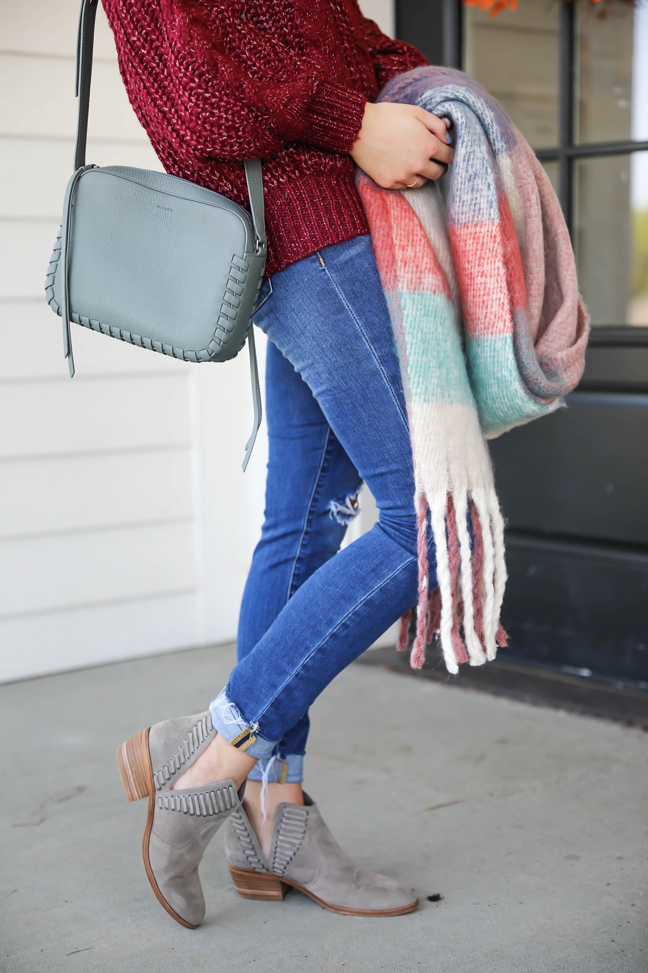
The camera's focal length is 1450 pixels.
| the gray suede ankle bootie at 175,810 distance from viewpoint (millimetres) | 1907 |
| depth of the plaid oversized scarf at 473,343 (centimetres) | 185.2 |
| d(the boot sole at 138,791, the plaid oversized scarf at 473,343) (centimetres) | 74.0 |
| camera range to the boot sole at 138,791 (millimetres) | 1943 |
